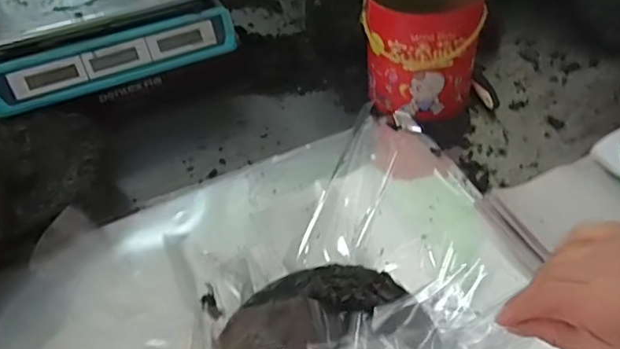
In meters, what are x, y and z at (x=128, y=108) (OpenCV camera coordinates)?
(-0.270, -0.100, 0.879)

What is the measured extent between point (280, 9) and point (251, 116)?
319 millimetres

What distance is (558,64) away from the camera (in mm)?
916

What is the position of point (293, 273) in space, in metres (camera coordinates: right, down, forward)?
(-0.014, 0.090, 0.519)

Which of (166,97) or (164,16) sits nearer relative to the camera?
(164,16)

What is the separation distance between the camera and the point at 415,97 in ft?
2.631

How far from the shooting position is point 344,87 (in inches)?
35.35

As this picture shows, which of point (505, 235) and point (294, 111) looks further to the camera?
point (294, 111)

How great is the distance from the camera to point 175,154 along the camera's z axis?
2.725 ft

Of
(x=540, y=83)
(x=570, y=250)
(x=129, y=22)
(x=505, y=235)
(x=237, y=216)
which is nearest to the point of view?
(x=570, y=250)

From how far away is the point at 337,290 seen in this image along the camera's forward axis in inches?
19.93

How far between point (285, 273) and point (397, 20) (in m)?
0.398

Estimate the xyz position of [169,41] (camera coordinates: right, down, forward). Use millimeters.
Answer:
(-196, -189, 811)

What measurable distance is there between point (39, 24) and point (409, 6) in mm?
520

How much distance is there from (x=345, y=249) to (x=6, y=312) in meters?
0.374

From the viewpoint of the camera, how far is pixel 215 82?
2.990 feet

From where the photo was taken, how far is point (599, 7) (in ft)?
3.122

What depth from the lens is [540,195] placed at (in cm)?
66.9

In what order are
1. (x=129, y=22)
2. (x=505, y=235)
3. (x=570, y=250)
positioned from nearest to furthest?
1. (x=570, y=250)
2. (x=505, y=235)
3. (x=129, y=22)

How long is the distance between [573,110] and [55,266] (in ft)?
2.428

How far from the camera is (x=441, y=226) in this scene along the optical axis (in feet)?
2.167

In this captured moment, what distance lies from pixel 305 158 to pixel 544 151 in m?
0.350

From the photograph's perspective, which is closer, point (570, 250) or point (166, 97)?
point (570, 250)
